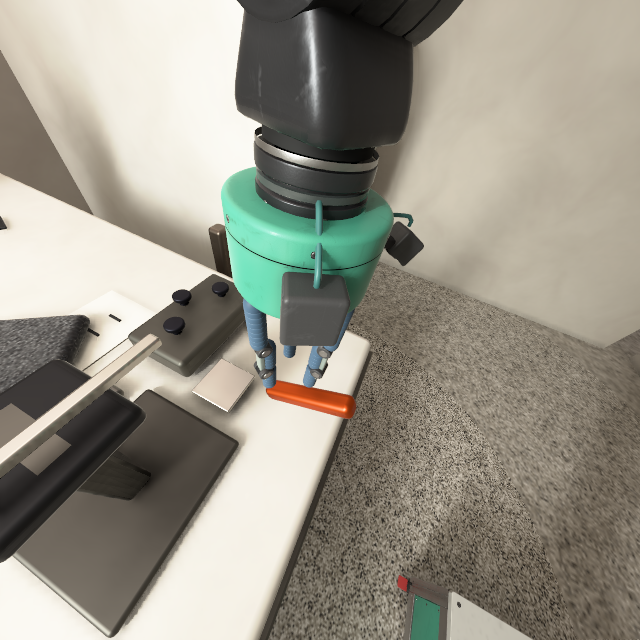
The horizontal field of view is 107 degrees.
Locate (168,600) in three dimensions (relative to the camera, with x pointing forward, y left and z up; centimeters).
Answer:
(30.7, 19.9, -36.8)

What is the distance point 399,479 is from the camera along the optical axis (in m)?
1.09

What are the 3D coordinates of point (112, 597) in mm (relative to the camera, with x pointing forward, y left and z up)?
(293, 259, -347)

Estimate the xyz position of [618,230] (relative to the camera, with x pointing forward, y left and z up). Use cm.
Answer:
(148.4, -189.0, 56.7)

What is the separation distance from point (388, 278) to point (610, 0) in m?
1.65

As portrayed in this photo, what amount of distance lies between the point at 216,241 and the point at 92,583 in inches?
32.69

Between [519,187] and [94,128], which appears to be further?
[519,187]

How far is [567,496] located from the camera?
1162mm

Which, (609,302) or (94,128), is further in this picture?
(609,302)

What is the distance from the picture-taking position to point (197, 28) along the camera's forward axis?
69.8cm

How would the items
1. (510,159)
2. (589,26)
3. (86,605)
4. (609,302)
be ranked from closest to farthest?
(86,605) → (589,26) → (510,159) → (609,302)

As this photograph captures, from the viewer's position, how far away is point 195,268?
2.406ft

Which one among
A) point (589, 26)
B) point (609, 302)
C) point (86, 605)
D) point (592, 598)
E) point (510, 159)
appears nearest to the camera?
point (86, 605)

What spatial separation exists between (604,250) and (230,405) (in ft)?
8.02

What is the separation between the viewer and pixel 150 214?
4.398 feet

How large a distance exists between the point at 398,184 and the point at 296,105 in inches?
82.22

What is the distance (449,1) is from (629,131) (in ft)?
7.04

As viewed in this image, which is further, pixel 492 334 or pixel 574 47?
pixel 492 334

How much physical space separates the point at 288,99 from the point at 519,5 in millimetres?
2036

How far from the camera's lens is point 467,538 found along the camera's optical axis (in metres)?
0.99

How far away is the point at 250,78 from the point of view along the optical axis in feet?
0.29

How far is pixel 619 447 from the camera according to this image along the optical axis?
1385mm

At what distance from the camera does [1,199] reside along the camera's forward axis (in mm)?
807
